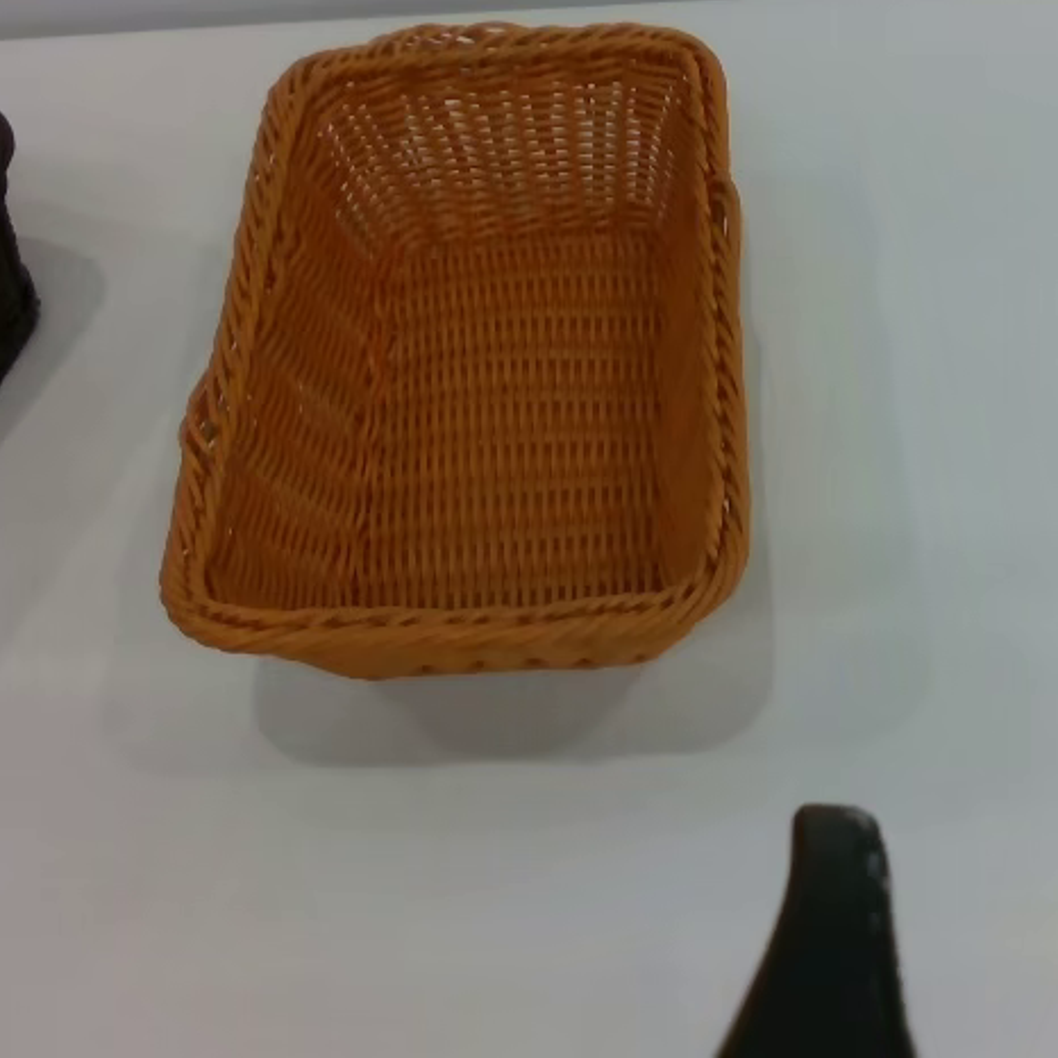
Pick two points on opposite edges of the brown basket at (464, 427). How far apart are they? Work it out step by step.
True size ≈ 19.4 cm
Edges: (214, 350), (739, 350)
Size in the image = 739 - 214 = 525 px
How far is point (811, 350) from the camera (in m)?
0.601
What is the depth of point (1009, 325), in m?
0.599
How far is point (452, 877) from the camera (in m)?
0.491
